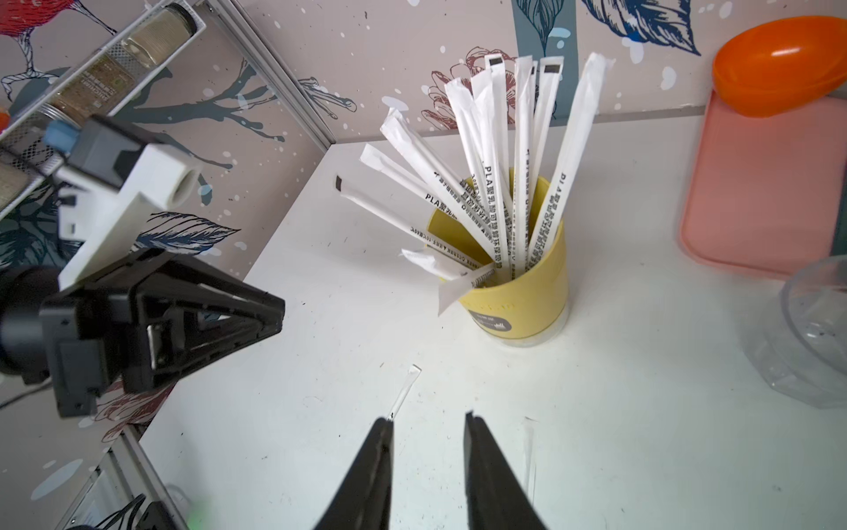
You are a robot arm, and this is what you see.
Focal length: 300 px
Does the hand's line of travel pass the yellow cup at a distance of 0.04 m or less? True or false?
false
Left or right: which way must the jaws travel to line up with the pink tray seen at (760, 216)?
right
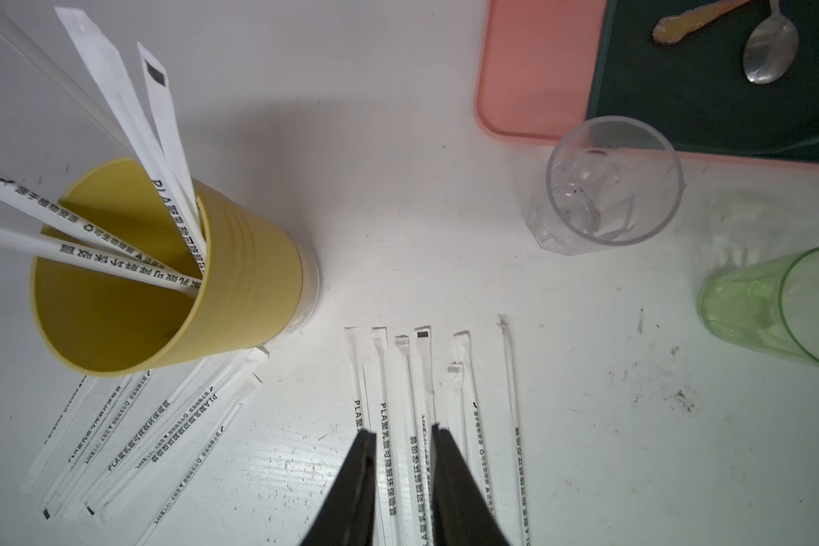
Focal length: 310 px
Left or right: which way must the jaws travel to line up with the gripped straw seen at (48, 247)?
left
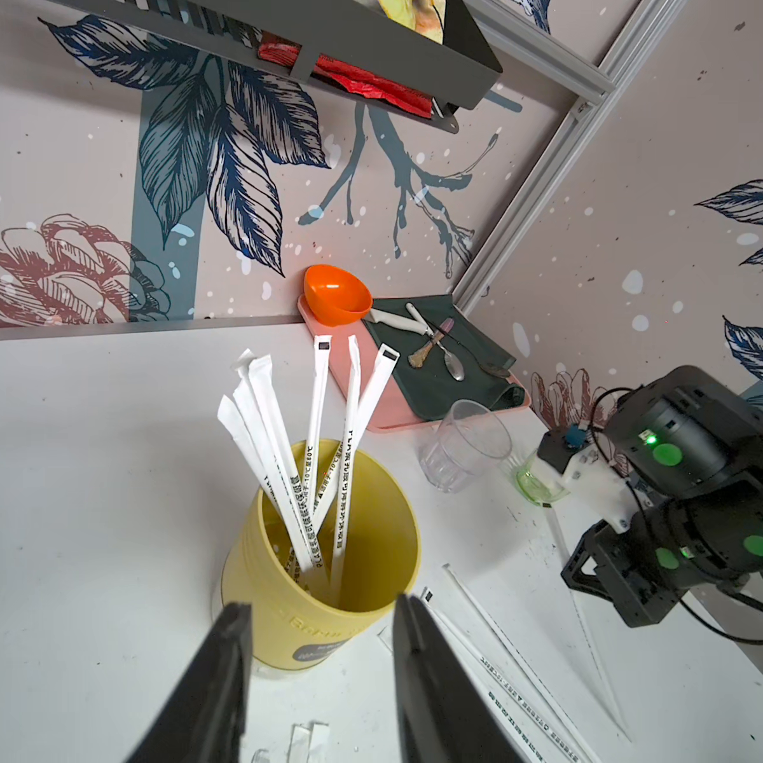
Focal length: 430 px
Left or right: which way must the jaws travel to line up with the yellow cup?
left
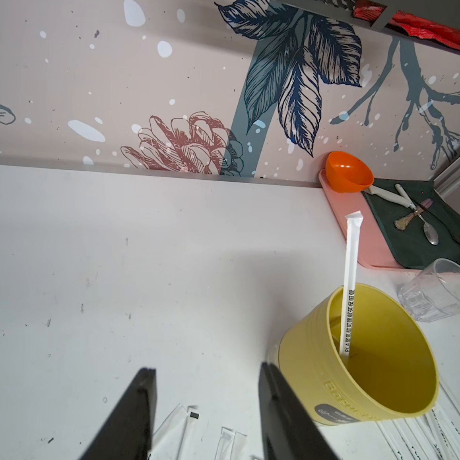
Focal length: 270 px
Left or right: which way must the jaws travel to line up with the straw seen at (352, 218)?
right
